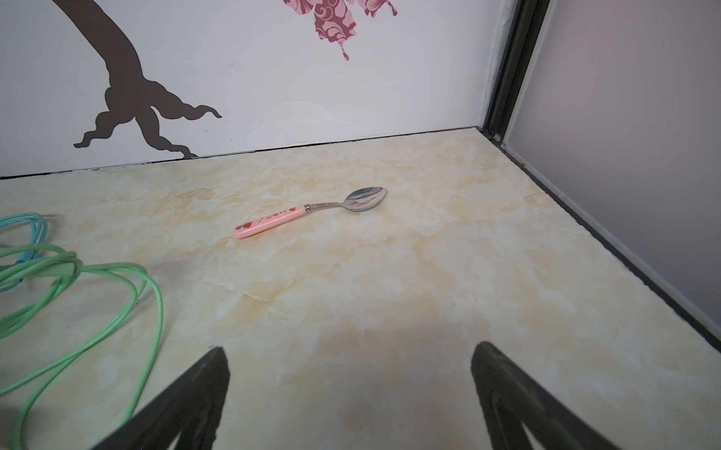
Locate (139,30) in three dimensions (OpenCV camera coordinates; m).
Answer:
(-0.303, -0.249, 0.361)

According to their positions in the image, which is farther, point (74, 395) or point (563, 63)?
point (563, 63)

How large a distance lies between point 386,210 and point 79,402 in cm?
29.4

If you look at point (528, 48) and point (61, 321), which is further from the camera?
point (528, 48)

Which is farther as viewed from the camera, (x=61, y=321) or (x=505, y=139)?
(x=505, y=139)

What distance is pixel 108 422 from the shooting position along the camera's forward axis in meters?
0.166

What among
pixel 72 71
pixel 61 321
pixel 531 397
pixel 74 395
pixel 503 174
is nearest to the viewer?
pixel 531 397

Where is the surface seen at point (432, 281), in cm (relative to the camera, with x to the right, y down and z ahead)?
(7.3, 5.5, 22.9)

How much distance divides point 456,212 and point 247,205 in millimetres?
259

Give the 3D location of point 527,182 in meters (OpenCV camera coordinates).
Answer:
(0.229, -0.042, 0.327)

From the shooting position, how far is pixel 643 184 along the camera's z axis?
11.15 inches

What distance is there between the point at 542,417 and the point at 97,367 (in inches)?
10.97

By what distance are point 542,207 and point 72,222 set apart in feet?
1.894

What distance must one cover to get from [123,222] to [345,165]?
29.4cm

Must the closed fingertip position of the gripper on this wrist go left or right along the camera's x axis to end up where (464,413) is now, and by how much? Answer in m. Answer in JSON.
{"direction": "right", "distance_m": 0.071}

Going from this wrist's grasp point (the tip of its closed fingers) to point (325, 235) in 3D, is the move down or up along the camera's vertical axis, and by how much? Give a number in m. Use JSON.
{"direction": "up", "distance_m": 0.031}

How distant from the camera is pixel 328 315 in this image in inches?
8.32

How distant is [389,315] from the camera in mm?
209

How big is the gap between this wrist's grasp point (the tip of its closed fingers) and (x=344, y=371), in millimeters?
101

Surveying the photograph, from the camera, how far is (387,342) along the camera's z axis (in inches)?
7.62

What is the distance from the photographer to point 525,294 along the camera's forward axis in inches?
8.49

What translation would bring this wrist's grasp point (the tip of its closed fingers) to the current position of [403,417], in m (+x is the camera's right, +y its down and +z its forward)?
(0.033, 0.069, 0.065)

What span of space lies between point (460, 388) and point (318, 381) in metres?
0.097

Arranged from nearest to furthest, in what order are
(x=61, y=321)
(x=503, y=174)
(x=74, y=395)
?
(x=74, y=395) < (x=61, y=321) < (x=503, y=174)

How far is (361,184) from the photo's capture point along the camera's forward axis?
0.343m

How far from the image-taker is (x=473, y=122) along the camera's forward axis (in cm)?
48.3

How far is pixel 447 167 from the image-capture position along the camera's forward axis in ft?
1.193
